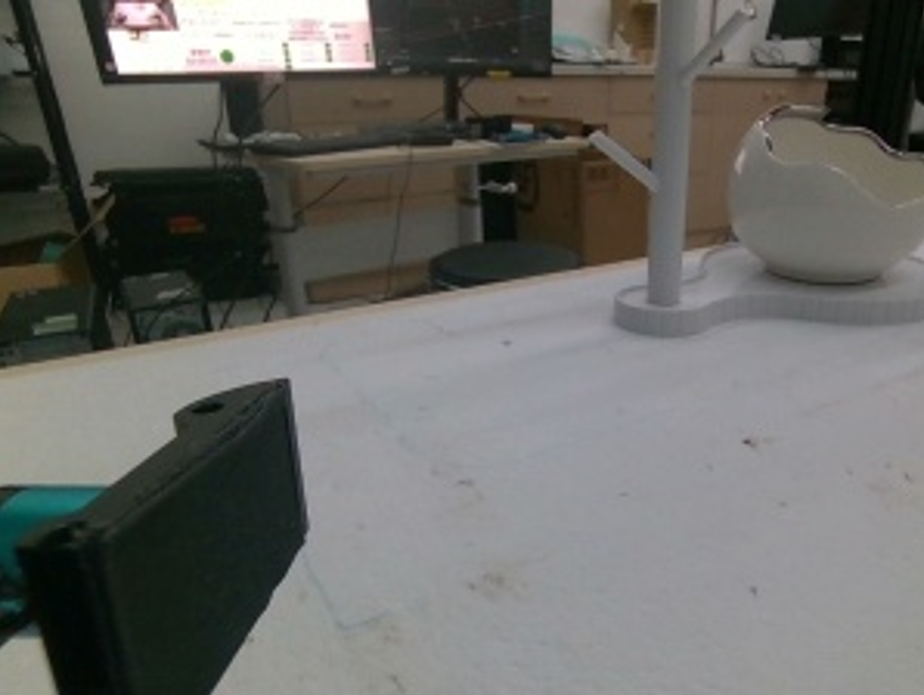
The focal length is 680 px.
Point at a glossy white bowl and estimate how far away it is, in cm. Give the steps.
Position in the image: (835, 197)
Opposite edges: (735, 163), (916, 245)
Size in pixels = √((916 - 735)² + (245 - 163)²) = 199 px
Actual size ≈ 12.3 cm
Distance from the camera = focal length × actual size / size in pixels = 680 × 12.3 / 199 = 42.0 cm
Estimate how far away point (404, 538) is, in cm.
21.9
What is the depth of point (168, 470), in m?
0.063
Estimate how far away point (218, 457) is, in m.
0.069
